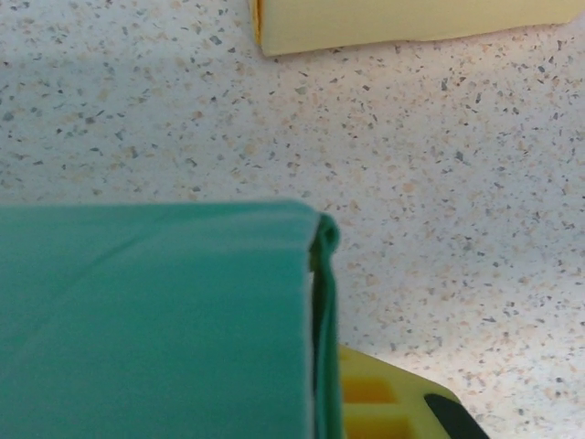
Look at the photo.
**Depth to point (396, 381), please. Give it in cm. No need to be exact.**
7 cm.

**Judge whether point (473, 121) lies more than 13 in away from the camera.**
No.

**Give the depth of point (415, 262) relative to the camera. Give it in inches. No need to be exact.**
6 in.

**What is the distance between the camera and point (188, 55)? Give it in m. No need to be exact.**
0.14 m.

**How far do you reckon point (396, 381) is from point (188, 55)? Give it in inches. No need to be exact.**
5 in.

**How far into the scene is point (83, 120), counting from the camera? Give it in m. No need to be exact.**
0.14 m.

